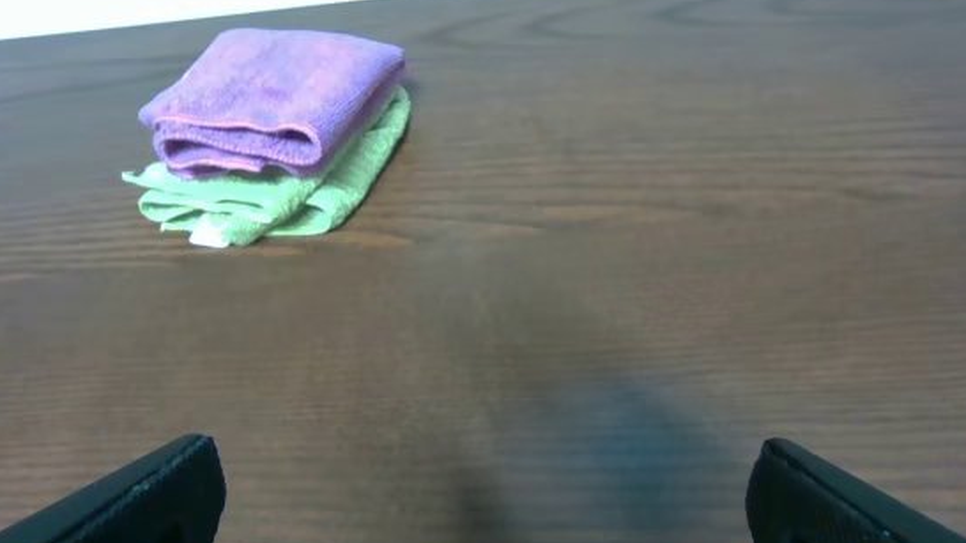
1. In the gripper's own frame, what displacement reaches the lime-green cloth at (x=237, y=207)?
5.1 in left / 1.5 in down / 8.7 in forward.
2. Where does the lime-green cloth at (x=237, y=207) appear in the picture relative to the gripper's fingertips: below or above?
Above.
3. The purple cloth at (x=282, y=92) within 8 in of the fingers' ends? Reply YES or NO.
NO.
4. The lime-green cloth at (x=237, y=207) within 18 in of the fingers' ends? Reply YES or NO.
YES.
